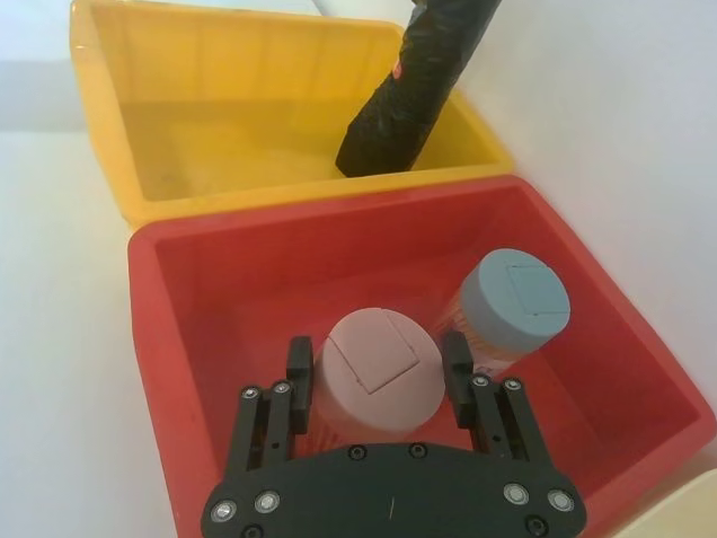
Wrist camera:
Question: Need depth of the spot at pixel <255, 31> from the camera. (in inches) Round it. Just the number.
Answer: 12

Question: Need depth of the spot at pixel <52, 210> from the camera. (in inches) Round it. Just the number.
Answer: 10

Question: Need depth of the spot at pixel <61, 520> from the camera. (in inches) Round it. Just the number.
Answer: 7

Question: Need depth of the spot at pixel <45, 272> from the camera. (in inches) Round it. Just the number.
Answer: 9

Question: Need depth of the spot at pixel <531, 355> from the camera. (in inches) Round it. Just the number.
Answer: 11

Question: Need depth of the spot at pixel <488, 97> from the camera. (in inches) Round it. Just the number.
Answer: 13

